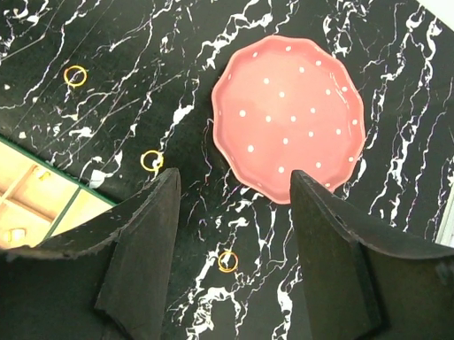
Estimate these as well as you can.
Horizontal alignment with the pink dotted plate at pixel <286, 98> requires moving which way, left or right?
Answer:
right
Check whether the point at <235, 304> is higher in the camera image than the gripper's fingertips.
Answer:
no
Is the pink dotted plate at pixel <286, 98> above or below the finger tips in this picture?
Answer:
above
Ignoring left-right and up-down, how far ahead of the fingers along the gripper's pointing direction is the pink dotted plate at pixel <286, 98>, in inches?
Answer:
8.5
